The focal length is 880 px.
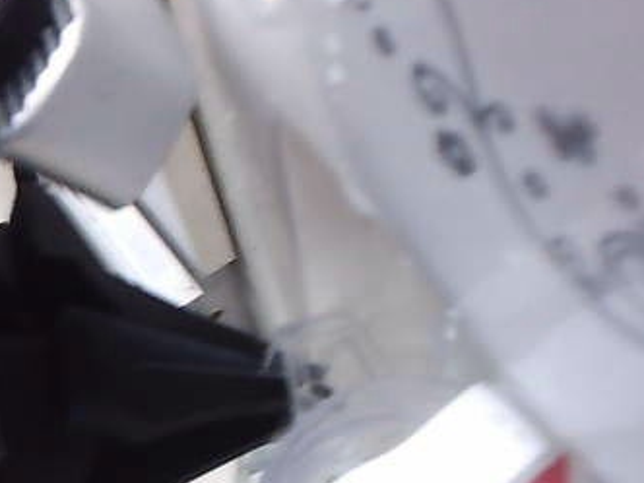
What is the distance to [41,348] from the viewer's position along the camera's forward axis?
0.16 m

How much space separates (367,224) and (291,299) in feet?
0.23

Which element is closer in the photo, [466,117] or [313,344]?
[466,117]

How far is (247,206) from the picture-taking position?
1.284ft

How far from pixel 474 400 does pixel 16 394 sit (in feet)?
0.25

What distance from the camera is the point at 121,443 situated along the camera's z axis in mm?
167

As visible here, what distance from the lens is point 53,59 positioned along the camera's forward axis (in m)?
0.11

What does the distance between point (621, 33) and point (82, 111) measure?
0.230 feet

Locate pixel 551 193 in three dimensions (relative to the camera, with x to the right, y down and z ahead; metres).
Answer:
(0.023, -0.005, 0.089)

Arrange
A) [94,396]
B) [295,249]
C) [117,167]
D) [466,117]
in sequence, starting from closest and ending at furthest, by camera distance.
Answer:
[466,117] → [117,167] → [94,396] → [295,249]

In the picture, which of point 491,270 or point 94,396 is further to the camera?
point 94,396

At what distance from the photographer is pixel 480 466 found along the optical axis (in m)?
0.13

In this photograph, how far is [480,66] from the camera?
0.290ft

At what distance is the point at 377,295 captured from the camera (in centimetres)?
17.6

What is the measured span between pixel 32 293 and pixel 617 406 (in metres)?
0.12

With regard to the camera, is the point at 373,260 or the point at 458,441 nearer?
the point at 458,441

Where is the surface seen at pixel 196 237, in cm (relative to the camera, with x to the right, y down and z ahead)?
(-5.7, -0.2, 40.3)

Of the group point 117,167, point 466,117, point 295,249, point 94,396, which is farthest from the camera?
point 295,249

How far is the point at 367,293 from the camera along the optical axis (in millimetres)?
179

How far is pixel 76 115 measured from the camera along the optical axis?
4.49 inches

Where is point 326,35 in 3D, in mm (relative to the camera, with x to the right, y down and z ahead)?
(1, -26, 114)

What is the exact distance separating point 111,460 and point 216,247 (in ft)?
0.78

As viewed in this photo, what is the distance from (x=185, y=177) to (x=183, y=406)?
0.20 m
